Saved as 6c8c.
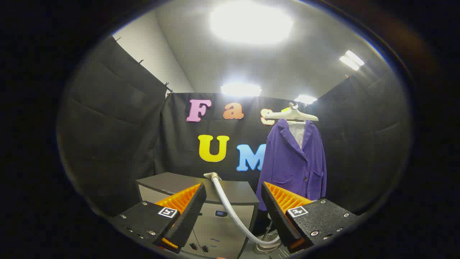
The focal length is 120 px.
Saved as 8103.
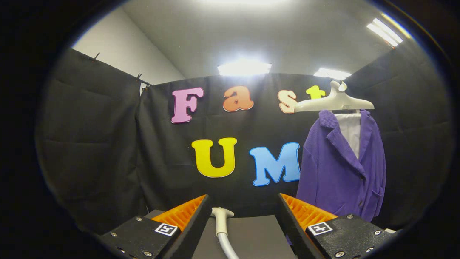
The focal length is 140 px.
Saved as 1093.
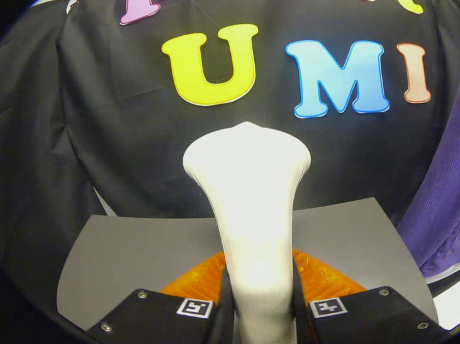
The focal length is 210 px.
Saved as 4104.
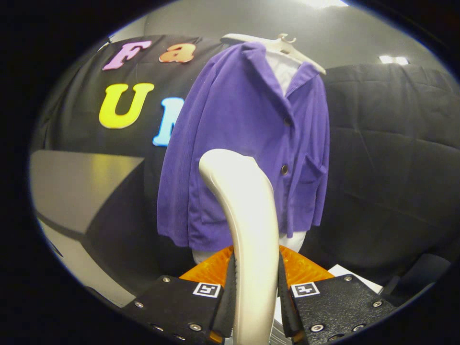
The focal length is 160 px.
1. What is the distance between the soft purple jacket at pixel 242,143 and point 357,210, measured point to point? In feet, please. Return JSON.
{"result_ft": 2.3}
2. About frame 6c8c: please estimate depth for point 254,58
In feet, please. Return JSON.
{"result_ft": 6.2}
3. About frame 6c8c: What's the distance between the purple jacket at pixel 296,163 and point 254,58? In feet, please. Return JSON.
{"result_ft": 7.8}
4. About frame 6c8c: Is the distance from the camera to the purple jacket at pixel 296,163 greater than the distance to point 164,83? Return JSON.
{"result": false}
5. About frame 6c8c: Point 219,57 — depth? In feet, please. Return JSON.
{"result_ft": 6.1}
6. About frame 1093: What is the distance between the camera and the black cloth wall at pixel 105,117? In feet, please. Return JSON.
{"result_ft": 2.0}
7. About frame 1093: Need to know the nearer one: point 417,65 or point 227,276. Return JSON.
{"result": "point 227,276"}
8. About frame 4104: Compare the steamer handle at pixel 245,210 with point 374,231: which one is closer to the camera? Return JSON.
{"result": "steamer handle at pixel 245,210"}
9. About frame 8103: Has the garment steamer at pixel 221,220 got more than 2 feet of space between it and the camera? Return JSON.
{"result": false}
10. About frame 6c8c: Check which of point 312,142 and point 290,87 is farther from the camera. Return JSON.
{"result": "point 290,87"}
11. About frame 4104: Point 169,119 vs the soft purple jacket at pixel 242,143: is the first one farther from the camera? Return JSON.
{"result": true}
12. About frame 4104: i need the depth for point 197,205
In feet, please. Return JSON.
{"result_ft": 1.0}
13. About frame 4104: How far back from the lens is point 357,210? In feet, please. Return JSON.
{"result_ft": 1.8}
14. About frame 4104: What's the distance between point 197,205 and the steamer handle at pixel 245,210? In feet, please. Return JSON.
{"result_ft": 0.7}
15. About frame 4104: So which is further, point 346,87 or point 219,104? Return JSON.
{"result": "point 346,87"}
